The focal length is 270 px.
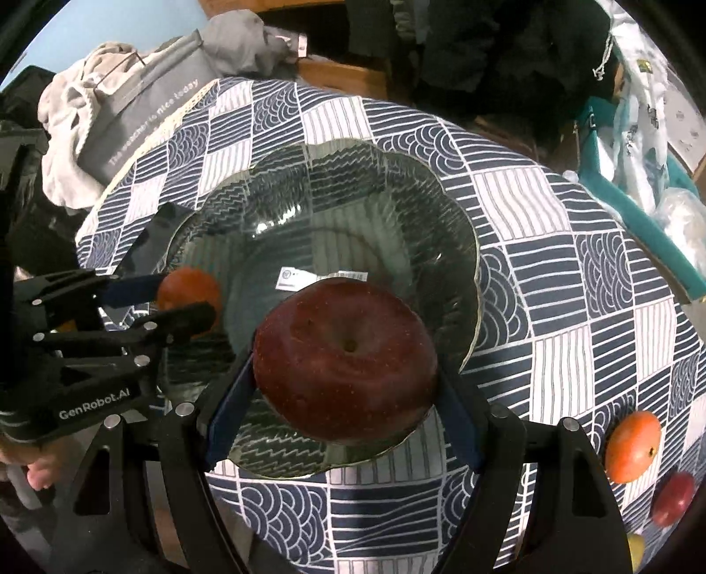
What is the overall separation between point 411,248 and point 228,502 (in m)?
0.241

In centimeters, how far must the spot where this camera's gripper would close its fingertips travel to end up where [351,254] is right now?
10.5

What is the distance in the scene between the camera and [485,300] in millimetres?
164

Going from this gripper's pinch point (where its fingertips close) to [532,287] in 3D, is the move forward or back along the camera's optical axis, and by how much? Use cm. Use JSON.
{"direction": "forward", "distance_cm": 2.7}

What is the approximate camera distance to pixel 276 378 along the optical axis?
0.274 ft

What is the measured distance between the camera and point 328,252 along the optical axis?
0.220m

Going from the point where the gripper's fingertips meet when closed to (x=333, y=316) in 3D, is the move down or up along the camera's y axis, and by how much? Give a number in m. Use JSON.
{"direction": "up", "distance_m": 0.026}

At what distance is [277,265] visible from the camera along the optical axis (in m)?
0.227

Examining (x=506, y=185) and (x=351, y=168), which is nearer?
(x=506, y=185)

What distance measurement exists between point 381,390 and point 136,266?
0.304m

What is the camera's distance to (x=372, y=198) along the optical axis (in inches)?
8.74

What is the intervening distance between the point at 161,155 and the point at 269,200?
0.810ft

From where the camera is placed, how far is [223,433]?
0.231 feet

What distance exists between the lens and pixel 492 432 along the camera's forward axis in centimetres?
6.2

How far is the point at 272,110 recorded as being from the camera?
29.1 centimetres

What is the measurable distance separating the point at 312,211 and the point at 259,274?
73 millimetres

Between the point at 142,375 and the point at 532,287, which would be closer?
the point at 142,375

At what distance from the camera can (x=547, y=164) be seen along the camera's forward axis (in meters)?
0.408

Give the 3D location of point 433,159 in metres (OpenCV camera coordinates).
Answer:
(0.082, -0.113, 0.216)

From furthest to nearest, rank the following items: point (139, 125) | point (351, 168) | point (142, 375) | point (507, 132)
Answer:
point (507, 132) > point (139, 125) > point (351, 168) > point (142, 375)

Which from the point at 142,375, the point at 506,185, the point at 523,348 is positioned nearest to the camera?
the point at 142,375

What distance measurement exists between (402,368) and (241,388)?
5.6 centimetres

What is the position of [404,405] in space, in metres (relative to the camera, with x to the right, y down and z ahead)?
(0.021, 0.040, 0.082)

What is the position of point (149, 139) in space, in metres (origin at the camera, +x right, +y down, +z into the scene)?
(-0.337, -0.257, 0.338)

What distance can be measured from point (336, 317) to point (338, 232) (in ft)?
0.465

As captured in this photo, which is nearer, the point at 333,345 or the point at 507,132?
the point at 333,345

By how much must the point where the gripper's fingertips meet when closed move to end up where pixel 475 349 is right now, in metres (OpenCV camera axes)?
(0.082, 0.003, 0.023)
